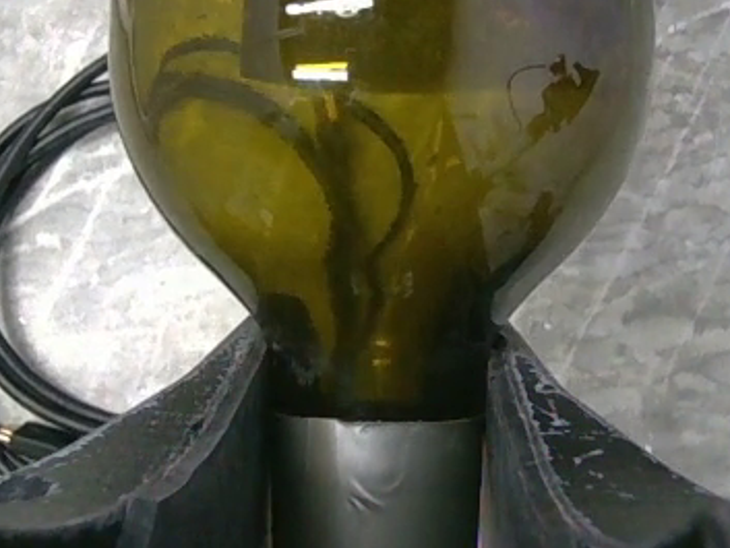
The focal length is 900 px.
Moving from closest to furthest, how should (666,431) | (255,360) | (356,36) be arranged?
(356,36)
(255,360)
(666,431)

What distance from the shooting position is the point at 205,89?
100 millimetres

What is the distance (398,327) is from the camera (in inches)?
4.39

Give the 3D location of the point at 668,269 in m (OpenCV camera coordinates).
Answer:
(0.116, -0.002, 0.334)

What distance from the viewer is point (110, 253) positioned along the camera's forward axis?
1.108 feet

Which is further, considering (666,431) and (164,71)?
(666,431)

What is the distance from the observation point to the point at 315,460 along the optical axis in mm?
114

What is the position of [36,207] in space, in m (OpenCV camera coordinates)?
(-0.122, -0.025, 0.340)

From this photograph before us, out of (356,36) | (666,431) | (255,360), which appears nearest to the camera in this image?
(356,36)

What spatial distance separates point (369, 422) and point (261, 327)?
20 mm

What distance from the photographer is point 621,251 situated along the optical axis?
33.5 cm

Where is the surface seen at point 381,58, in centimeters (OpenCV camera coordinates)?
(0.2, -2.3, 9.6)

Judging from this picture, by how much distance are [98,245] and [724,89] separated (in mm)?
249

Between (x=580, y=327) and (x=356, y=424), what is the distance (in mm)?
234

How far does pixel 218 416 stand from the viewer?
98mm

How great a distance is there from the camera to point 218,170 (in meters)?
0.104

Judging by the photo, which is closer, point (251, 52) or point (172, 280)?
point (251, 52)

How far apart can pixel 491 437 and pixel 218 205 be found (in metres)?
0.048

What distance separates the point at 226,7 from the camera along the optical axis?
0.320 ft

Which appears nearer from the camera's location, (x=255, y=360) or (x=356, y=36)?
(x=356, y=36)

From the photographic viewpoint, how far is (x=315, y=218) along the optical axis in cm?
10.3

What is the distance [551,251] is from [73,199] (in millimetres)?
261
